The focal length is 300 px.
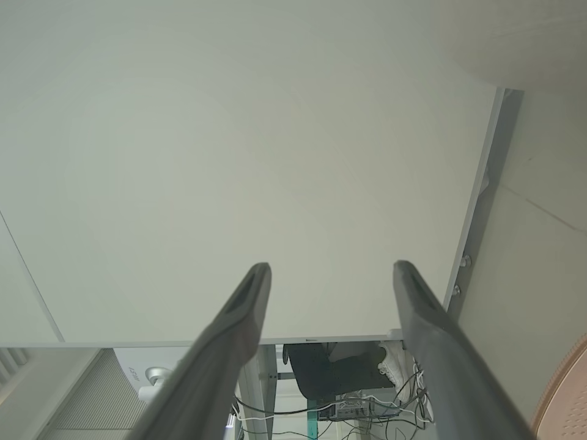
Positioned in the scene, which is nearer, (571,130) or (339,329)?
(571,130)

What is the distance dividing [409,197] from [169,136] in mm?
571

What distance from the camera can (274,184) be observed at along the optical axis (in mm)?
728

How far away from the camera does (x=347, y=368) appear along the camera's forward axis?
1.43m

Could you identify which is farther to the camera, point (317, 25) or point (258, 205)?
point (258, 205)

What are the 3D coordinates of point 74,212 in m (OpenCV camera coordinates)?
(-0.516, -0.017, 0.770)

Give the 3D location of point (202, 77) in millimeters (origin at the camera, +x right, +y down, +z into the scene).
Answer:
(-185, -293, 643)

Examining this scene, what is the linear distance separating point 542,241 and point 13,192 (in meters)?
1.19

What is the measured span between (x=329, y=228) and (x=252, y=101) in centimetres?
34.6

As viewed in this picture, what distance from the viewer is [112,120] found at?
0.68m

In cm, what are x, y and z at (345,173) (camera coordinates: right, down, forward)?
(12.2, -11.0, 71.0)

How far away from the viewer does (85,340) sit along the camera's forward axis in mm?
934

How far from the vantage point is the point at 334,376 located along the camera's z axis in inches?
54.79

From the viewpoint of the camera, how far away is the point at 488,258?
0.78 meters

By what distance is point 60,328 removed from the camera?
92.1 centimetres

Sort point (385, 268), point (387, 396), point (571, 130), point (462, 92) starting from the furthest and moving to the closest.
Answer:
point (387, 396) > point (385, 268) > point (462, 92) > point (571, 130)

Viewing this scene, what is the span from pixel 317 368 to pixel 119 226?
1.08 meters

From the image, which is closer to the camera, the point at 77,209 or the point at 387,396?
the point at 77,209

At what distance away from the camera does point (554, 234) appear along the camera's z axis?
54.5cm

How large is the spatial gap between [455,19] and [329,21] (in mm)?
340

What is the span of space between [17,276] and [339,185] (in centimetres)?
86.8

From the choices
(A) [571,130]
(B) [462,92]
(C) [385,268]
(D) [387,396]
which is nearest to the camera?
(A) [571,130]

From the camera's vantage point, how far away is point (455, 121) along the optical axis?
2.127ft
